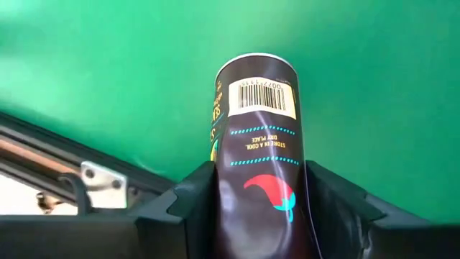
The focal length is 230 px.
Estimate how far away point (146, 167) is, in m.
0.232
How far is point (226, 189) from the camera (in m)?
0.085
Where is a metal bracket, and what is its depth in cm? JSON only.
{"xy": [106, 182], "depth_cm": 22.1}
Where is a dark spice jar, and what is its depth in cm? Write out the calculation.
Pixel: (256, 130)
Edges: (210, 158), (302, 155)
Apparent span = sqrt((302 - 210)^2 + (158 - 155)^2) = 92 px
Actual span: about 3.9 cm
Distance from the camera = focal length * actual span / apparent span = 230 * 3.9 / 92 = 9.8 cm
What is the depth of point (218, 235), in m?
0.080
